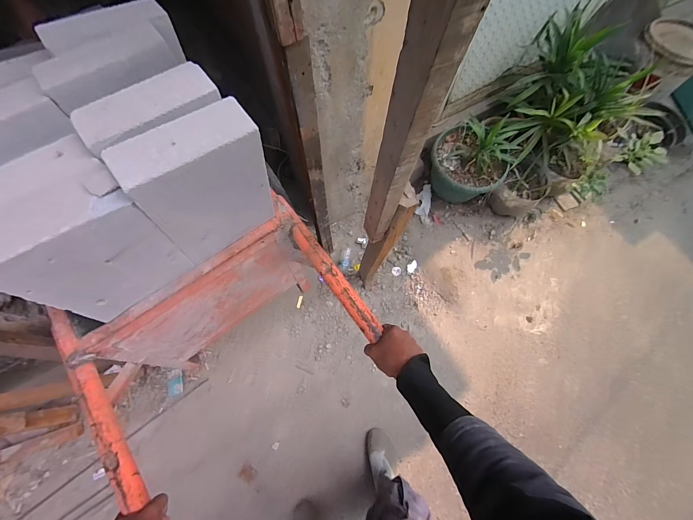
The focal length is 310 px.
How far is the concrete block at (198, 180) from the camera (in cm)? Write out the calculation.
Endpoints: (136, 204), (257, 126)
Actual size ≈ 25.1 cm
Size in the image = √((257 − 136)² + (204 − 126)²) = 144 px
Distance = focal length × actual size / size in the image = 310 × 25.1 / 144 = 54.0 cm
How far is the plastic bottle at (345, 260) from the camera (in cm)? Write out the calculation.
Endpoints: (346, 247), (344, 270)
Actual size ≈ 10.8 cm
Size in the image = √((346 − 344)² + (270 − 247)²) = 23 px
Distance = focal length × actual size / size in the image = 310 × 10.8 / 23 = 145.6 cm
